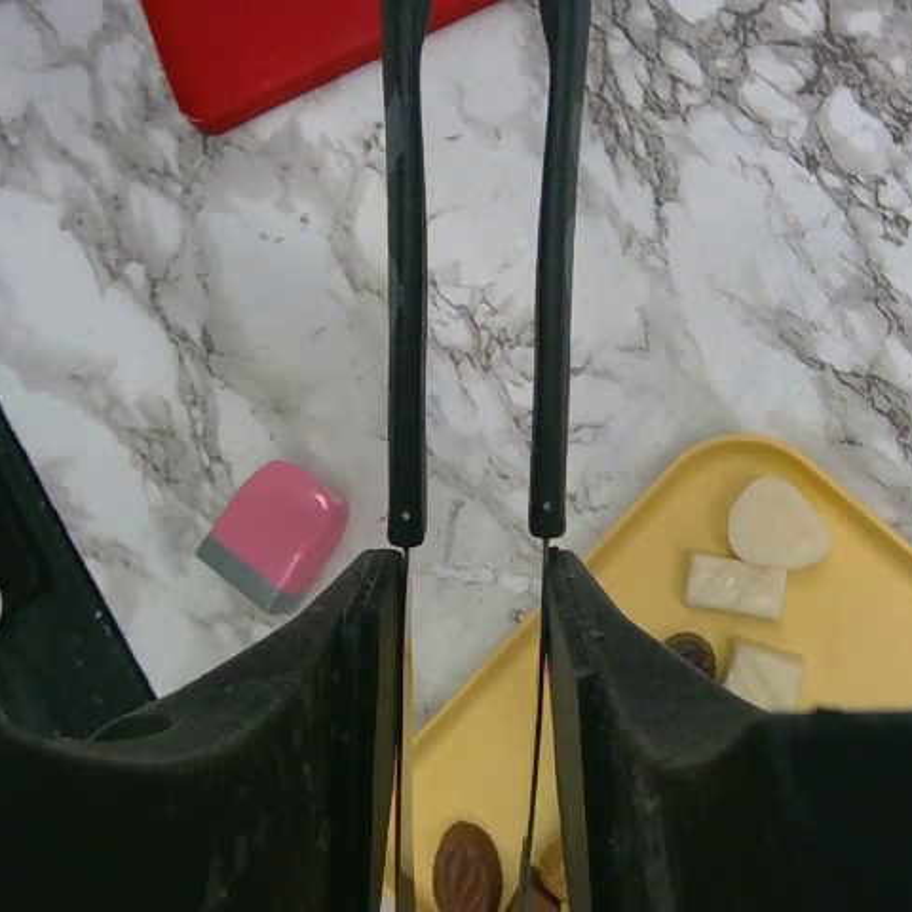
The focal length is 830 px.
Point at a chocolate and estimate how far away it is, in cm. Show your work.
Position in the image: (466, 874)
Edges: (434, 866), (500, 866)
Span in the image = 500 - 434 = 66 px
Real span ≈ 2.4 cm
Distance from the camera = focal length * real span / span in the image = 830 * 2.4 / 66 = 30.2 cm
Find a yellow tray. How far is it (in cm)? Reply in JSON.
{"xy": [903, 645], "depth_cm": 28.8}
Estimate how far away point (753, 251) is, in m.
0.324
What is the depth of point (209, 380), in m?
0.364
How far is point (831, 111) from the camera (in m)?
0.326
